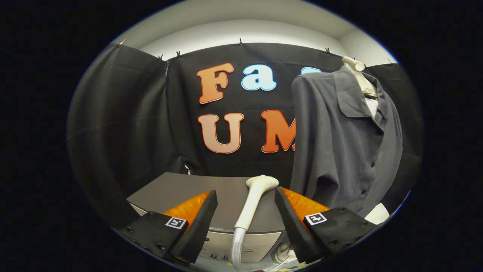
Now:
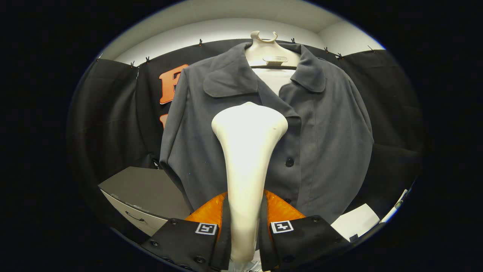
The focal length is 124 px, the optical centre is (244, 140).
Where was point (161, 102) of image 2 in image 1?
[201, 101]
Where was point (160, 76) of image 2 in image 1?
[198, 73]
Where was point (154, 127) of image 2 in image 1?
[188, 128]
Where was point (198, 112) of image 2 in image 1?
[339, 129]
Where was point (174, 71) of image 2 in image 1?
[216, 70]
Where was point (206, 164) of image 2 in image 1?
[339, 172]
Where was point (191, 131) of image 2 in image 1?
[335, 144]
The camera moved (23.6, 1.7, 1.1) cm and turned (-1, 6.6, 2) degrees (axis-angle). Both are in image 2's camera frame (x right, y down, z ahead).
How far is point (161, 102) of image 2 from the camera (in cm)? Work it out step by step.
Same point in image 1: (201, 101)
Lens distortion: too large to triangulate
Estimated depth: about 80.7 cm
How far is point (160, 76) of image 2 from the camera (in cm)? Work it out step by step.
Same point in image 1: (198, 73)
Lens distortion: too large to triangulate
Estimated depth: about 73.9 cm
